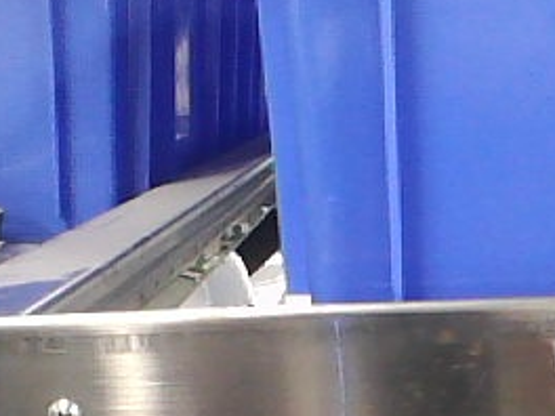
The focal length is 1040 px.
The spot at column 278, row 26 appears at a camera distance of 29 centimetres.
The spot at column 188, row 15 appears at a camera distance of 66 centimetres.
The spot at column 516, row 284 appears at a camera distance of 28 centimetres.
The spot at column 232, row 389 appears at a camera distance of 26 centimetres.
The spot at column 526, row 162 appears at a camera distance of 28 centimetres.
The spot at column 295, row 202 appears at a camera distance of 29 centimetres.
